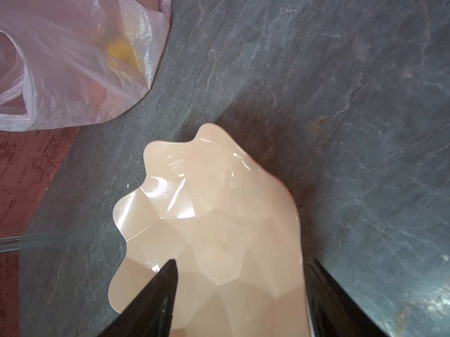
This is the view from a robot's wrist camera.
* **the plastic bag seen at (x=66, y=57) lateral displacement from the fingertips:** 20.8 cm left
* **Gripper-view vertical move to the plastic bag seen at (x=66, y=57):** up
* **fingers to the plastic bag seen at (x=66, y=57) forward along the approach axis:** 20.3 cm
